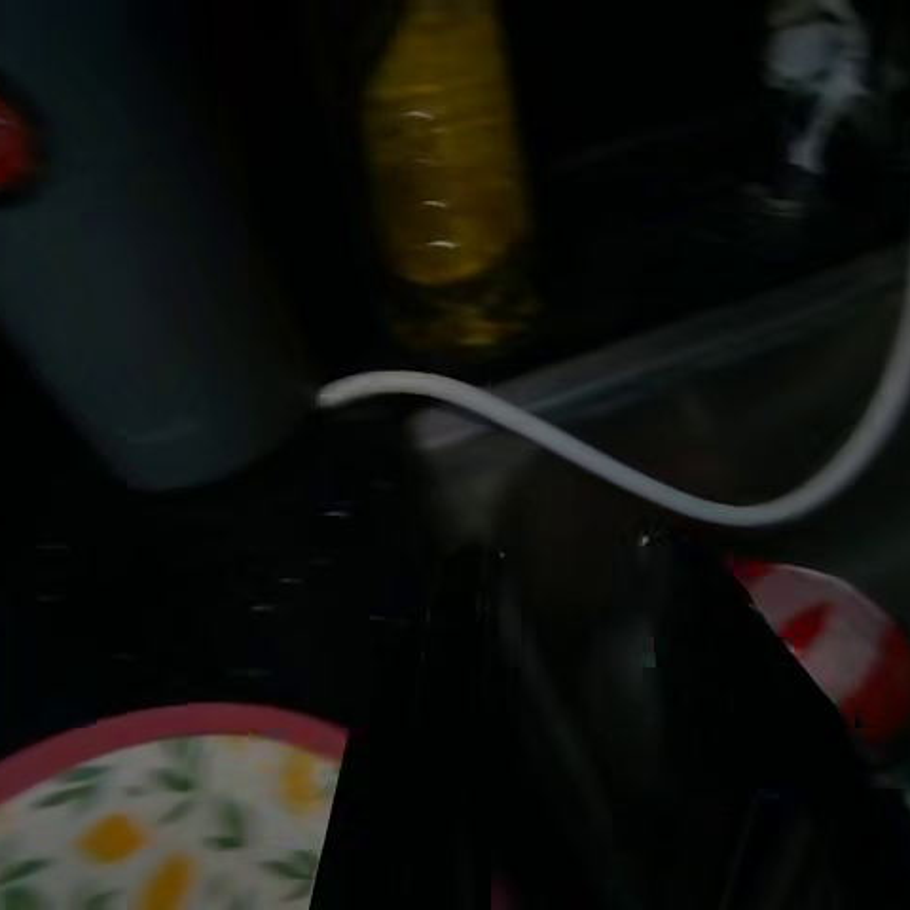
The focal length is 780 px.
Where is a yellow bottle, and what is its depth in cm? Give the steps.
Pixel: (442, 152)
Endpoints: (373, 186), (518, 164)
Size in the image = √((518 - 373)² + (186 - 164)²) = 147 px
True size ≈ 7.3 cm
Distance from the camera = focal length · true size / size in the image = 780 · 7.3 / 147 = 38.7 cm
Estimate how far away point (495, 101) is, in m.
0.369
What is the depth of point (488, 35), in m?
0.353
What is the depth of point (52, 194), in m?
0.272
